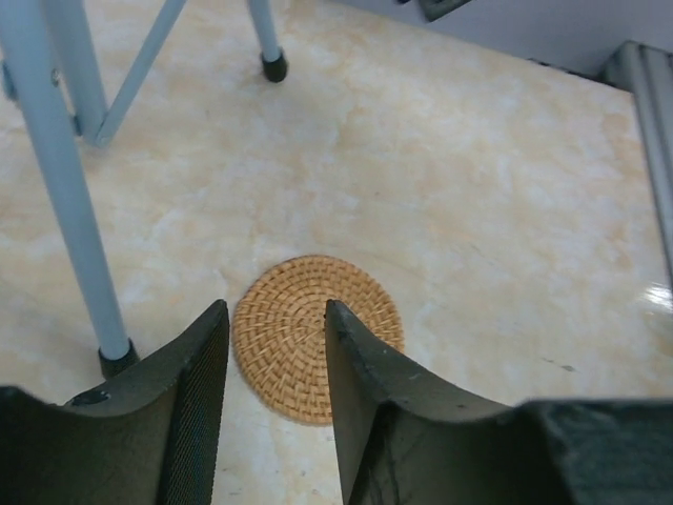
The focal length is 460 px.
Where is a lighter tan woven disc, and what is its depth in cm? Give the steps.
Position in the image: (280, 310)
Edge pixels: (255, 391), (368, 275)
Apparent size = √((368 - 255)² + (391 - 275)²) = 162 px
Physical size ≈ 9.9 cm
Distance from the camera = focal length × physical size / apparent size = 460 × 9.9 / 162 = 28.1 cm
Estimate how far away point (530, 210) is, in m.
0.34
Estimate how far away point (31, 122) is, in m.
0.14
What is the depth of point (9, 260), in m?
0.26
